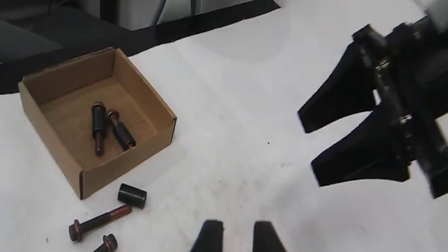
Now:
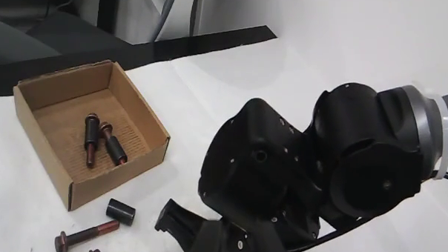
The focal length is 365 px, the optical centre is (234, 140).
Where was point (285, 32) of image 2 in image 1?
[289, 1]
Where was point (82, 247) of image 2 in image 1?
[96, 233]
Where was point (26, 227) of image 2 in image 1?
[40, 218]
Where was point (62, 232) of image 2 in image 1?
[76, 220]
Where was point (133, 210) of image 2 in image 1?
[145, 193]
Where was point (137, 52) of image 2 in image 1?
[139, 37]
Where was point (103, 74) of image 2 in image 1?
[106, 62]
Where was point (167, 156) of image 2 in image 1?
[175, 137]
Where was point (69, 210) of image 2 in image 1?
[81, 198]
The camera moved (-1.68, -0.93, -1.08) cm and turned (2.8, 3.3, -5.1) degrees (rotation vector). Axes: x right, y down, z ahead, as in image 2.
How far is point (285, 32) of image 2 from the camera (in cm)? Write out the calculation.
Match in image 1: (289, 1)
Lens distortion: small
Without the rotation = (289, 1) rotated by (-2.8, -3.3, 5.1) degrees = (278, 26)
Parallax in x = 278 - 285 = -7 px, too small to triangulate
Depth by eye ~ 82.9 cm
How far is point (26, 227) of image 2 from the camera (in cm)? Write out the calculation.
Match in image 1: (40, 218)
Lens distortion: small
Without the rotation = (40, 218) rotated by (-2.8, -3.3, 5.1) degrees = (3, 220)
Parallax in x = 3 - 26 = -23 px
Pixels from centre = 3 - 234 = -231 px
Depth = (focal length * move right - pixels from centre * move ahead) / parallax = (365 * (-1.68) - (-231) * (-1.08)) / (-23) = (-613.2 - 249.48) / (-23) = -862.68 / (-23) = 37.5 cm
